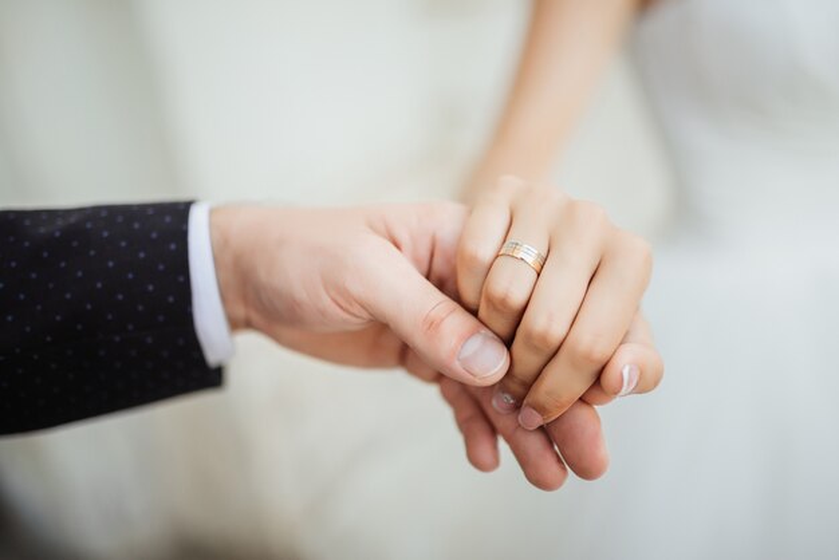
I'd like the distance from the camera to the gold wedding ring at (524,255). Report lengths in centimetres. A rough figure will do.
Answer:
Somewhere near 30 centimetres.
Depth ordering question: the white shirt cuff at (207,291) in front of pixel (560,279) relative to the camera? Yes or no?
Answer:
no
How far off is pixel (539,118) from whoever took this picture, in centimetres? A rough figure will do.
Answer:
Estimated at 45 centimetres.
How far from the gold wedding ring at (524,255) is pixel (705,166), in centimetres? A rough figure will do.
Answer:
Just about 22 centimetres.
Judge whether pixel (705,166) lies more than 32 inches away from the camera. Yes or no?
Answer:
no
